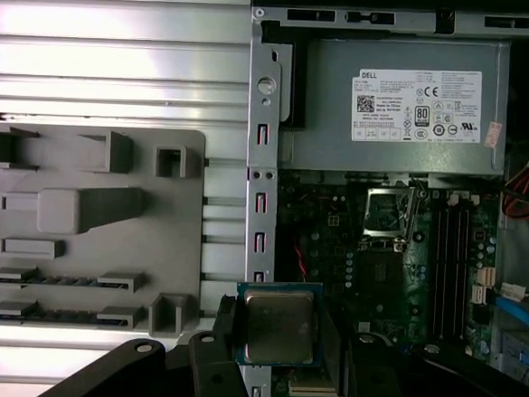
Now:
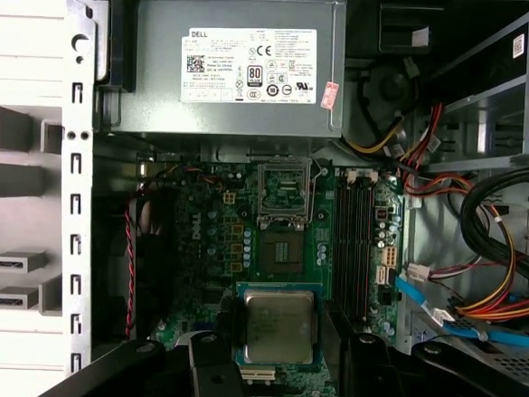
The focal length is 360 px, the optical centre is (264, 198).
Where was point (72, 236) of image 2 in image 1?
[256, 273]
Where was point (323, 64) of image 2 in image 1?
[487, 105]
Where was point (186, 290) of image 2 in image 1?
hidden
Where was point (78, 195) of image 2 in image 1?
[262, 234]
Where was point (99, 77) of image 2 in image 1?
[283, 118]
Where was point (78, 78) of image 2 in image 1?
[263, 119]
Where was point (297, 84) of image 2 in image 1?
[463, 124]
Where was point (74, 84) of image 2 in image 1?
[260, 125]
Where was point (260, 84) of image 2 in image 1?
[427, 124]
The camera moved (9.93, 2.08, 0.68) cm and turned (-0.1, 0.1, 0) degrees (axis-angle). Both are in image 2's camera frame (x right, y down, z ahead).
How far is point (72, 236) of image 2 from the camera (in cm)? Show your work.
Match in image 1: (256, 273)
Lens distortion: small
Corrected for the turn = (256, 273) rotated by (0.1, -0.1, 0) degrees = (255, 272)
Shift in x = 255 - 72 = 183 px
Pixels from centre = 255 - 264 = -9 px
Depth = (focal length × move right - pixels from centre × move ahead) / shift = (360 × 9.93 - (-9) × 0.68) / 183 = (3574.8 - (-6.12)) / 183 = 3580.92 / 183 = 19.6 cm
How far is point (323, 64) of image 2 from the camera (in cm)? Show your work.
Match in image 1: (487, 105)
Lens distortion: small
Corrected for the turn = (487, 105) rotated by (0.1, -0.1, 0) degrees = (486, 104)
Shift in x = 486 - 323 = 163 px
Pixels from centre = 486 - 264 = 222 px
Depth = (focal length × move right - pixels from centre × move ahead) / shift = (360 × 9.93 - 222 × 0.68) / 163 = (3574.8 - 150.96) / 163 = 3423.84 / 163 = 21.0 cm
